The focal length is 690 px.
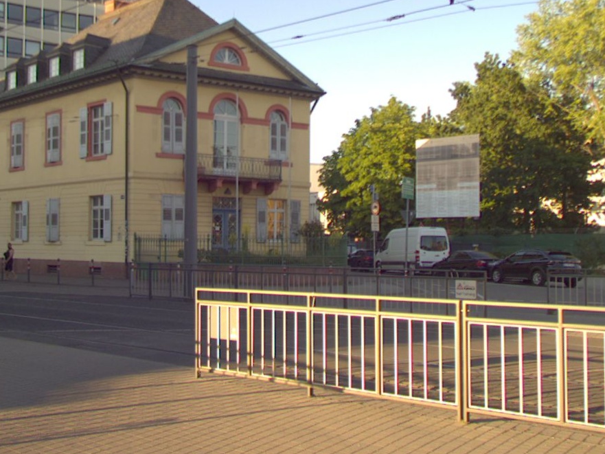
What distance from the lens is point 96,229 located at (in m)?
30.8

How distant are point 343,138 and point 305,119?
4436cm

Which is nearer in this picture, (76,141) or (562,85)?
(76,141)

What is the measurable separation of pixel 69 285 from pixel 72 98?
9.80 m

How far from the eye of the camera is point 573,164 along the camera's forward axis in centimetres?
5616

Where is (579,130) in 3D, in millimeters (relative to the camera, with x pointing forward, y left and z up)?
(54602, -20283, 7055)

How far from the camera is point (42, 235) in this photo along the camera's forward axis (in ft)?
107

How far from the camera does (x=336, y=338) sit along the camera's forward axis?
11.1 metres

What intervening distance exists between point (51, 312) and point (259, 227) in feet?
60.3

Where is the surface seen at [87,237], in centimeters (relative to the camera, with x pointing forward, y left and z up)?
(3039, 985, -47)

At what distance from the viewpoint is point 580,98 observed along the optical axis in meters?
63.4

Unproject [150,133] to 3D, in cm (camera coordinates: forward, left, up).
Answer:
(2899, 662, 393)

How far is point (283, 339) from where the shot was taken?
10.7 meters

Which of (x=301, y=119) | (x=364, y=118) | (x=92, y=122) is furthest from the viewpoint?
(x=364, y=118)

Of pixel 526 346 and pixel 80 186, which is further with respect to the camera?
pixel 80 186

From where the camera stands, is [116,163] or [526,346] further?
[116,163]

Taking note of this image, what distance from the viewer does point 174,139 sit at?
29.8m

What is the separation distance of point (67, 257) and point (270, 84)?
40.8ft

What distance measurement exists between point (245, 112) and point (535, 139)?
3125cm

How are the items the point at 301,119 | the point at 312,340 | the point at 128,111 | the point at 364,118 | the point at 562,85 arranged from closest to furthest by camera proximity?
the point at 312,340 → the point at 128,111 → the point at 301,119 → the point at 562,85 → the point at 364,118

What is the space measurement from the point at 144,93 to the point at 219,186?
201 inches

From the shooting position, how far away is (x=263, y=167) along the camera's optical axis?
32453 millimetres

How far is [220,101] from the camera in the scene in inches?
1231
